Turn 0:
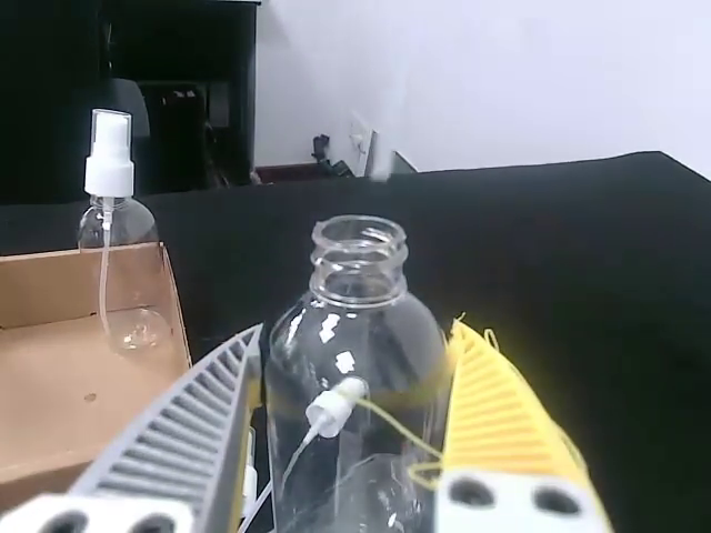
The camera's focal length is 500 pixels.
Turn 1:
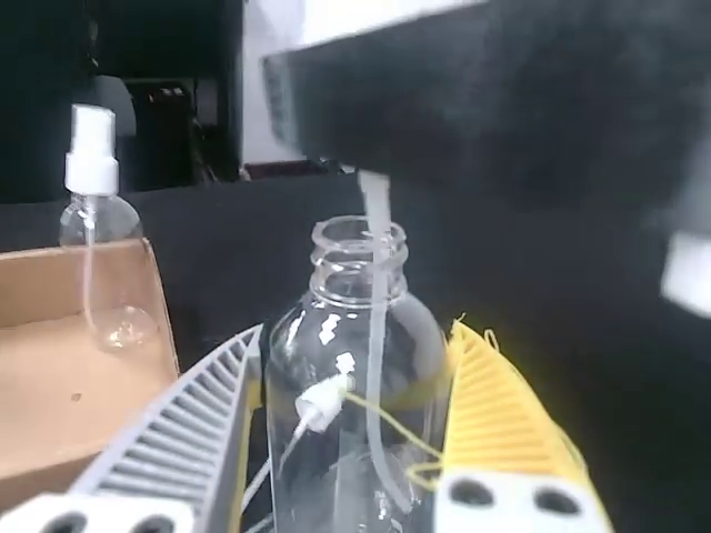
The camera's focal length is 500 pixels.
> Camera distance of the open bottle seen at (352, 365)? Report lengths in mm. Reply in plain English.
Its depth is about 122 millimetres.
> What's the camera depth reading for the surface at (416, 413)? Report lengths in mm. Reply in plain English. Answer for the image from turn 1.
Close to 125 millimetres.
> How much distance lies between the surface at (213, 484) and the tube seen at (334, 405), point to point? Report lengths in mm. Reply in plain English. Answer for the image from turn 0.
That's roughly 38 millimetres.
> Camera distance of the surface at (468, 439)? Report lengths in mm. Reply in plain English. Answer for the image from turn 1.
I'd estimate 95 millimetres.
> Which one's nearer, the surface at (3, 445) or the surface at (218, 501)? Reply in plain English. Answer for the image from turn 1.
I'd say the surface at (218, 501).
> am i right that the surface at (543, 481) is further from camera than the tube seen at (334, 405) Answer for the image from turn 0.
No.
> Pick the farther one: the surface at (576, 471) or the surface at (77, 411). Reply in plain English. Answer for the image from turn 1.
The surface at (77, 411), I'd say.
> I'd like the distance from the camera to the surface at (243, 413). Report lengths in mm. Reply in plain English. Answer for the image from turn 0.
Looks like 106 millimetres.
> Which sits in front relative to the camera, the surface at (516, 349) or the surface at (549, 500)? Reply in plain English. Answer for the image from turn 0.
Looks like the surface at (549, 500).
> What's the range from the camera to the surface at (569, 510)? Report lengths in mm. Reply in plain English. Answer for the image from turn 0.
It's about 76 millimetres away.
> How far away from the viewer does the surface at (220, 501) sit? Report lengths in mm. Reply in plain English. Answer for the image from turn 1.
Depth: 86 millimetres.
